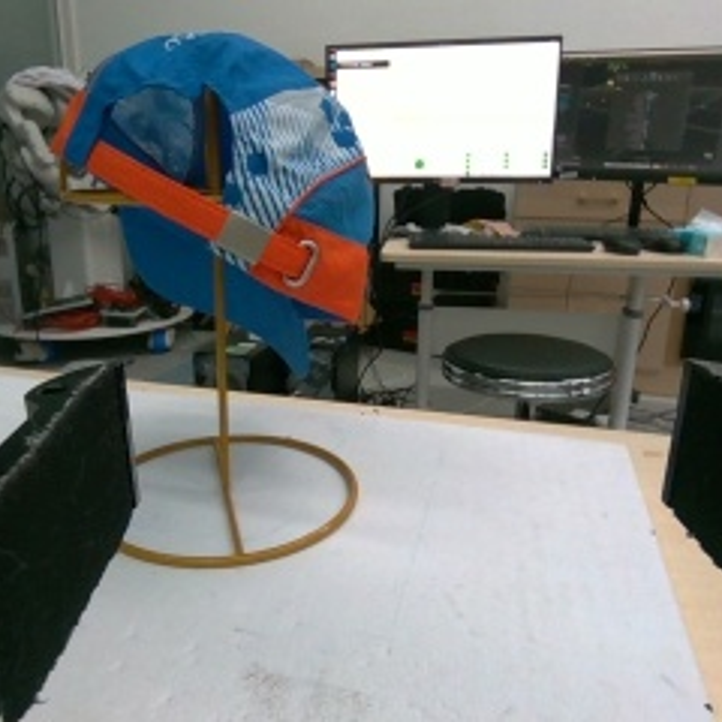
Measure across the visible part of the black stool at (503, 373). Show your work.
True size ≈ 30.4 cm
Opposite edges: (442, 367), (613, 384)
Size in the image = √((613 - 442)² + (384 - 367)²) = 172 px
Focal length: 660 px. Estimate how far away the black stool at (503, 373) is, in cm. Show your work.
Distance = focal length × true size / size in the image = 660 × 30.4 / 172 = 116.7 cm
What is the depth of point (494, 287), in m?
2.628
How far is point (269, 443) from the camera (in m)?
0.468
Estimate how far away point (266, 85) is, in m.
0.295
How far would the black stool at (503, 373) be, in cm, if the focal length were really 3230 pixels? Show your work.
Distance = focal length × true size / size in the image = 3230 × 30.4 / 172 = 570.9 cm
